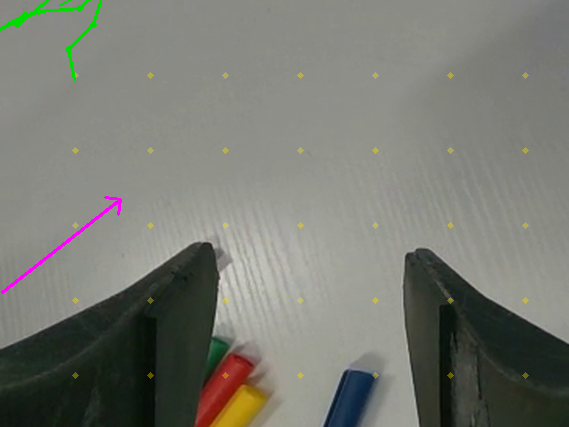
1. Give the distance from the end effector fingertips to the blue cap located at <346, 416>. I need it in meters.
About 0.127 m.
